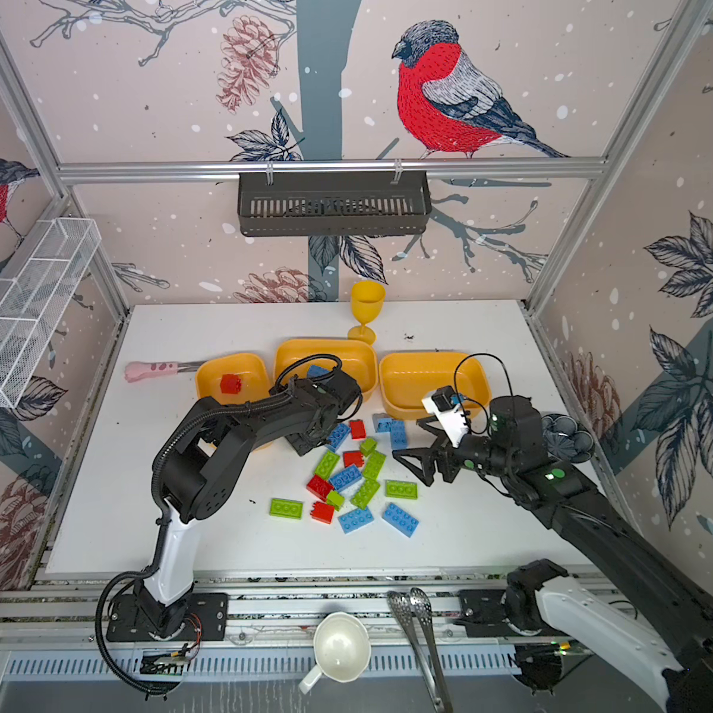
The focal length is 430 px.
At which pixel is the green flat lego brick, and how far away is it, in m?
(294, 510), 0.863 m
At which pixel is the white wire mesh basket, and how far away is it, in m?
(41, 289), 0.850 m
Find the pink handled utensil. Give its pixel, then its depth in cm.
(134, 370), 106.9 cm
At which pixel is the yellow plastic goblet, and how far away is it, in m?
(366, 297), 1.070 m
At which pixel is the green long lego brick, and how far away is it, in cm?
(362, 497), 87.2 cm
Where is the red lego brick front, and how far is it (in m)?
(324, 512), 0.865 m
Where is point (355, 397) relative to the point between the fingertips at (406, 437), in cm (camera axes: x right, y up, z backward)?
-8.8, 6.7, -4.1
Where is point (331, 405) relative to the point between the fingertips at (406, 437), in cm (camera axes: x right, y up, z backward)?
-14.0, 6.7, 5.9
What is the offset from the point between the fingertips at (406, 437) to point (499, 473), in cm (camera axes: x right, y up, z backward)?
11.1, -2.7, 12.9
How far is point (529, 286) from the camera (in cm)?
124.3
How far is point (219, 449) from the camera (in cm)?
52.5
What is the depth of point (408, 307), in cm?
124.2
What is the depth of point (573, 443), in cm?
94.1
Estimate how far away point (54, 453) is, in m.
0.966
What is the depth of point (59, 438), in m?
0.985
